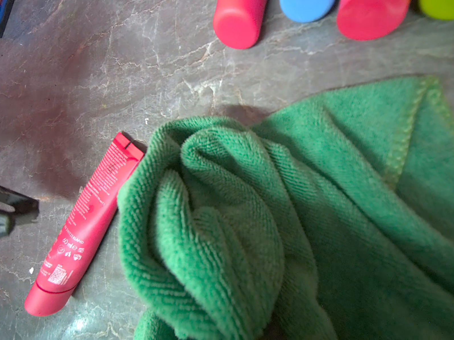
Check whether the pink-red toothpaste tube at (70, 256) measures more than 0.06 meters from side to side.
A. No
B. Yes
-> A
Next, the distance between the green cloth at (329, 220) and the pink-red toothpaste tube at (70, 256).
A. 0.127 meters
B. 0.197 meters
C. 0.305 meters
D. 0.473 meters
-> B
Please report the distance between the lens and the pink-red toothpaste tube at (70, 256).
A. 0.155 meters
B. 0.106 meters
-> A
